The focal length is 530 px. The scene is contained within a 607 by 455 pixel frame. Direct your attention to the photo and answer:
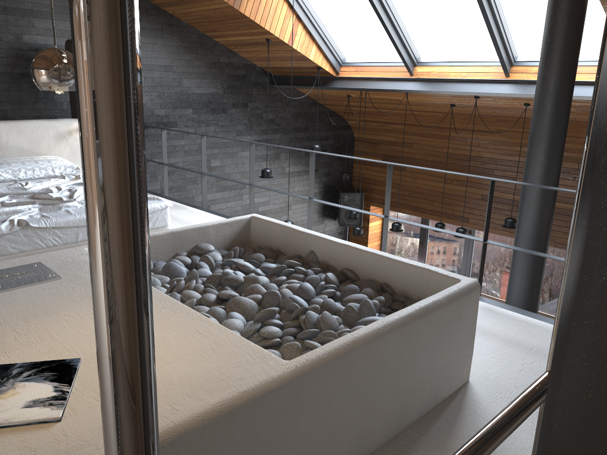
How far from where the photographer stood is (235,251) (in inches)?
144

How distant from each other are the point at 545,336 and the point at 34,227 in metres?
3.38

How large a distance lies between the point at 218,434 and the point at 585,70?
5.53 metres

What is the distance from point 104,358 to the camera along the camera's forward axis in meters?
0.21

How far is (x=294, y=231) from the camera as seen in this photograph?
3.59m

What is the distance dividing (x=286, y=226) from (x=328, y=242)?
0.40 metres

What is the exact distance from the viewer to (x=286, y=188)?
949cm

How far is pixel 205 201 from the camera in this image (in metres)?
6.64

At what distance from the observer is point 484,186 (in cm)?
876

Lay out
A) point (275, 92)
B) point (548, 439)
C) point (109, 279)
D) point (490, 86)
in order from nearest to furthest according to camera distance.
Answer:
1. point (109, 279)
2. point (548, 439)
3. point (490, 86)
4. point (275, 92)

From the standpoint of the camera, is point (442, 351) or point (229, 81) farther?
point (229, 81)

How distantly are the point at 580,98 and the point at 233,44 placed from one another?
4.72 m

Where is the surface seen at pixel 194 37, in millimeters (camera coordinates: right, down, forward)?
(-1575, -2720, 7568)

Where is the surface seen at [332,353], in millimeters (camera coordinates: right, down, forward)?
(109, 476, 1961)

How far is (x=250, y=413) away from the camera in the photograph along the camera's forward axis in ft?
5.52

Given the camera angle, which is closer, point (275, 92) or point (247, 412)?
point (247, 412)

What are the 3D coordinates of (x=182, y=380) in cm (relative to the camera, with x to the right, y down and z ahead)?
(-40, 51, 173)

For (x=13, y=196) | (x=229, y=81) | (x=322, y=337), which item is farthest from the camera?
(x=229, y=81)

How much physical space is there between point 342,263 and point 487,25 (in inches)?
143

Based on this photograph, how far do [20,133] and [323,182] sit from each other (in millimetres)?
6031

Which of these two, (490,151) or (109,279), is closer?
(109,279)

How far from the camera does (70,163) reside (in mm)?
4955

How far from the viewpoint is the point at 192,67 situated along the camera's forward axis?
25.1 ft
